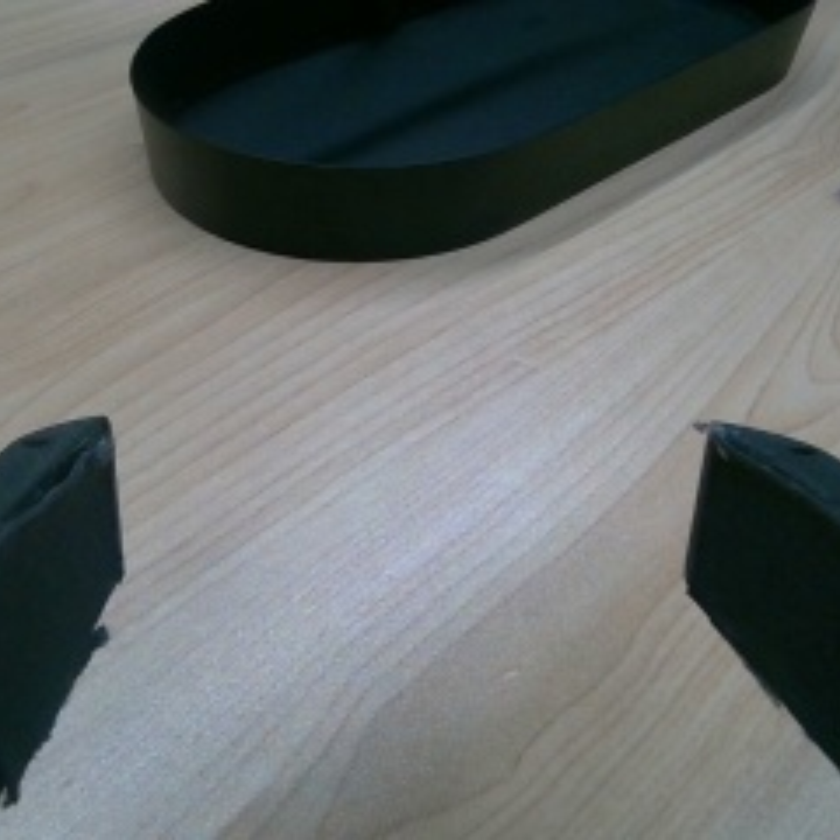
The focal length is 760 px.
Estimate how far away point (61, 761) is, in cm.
13.3
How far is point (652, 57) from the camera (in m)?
0.31
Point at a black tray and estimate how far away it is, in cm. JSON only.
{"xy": [372, 131], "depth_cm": 27.2}
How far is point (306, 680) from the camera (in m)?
0.14
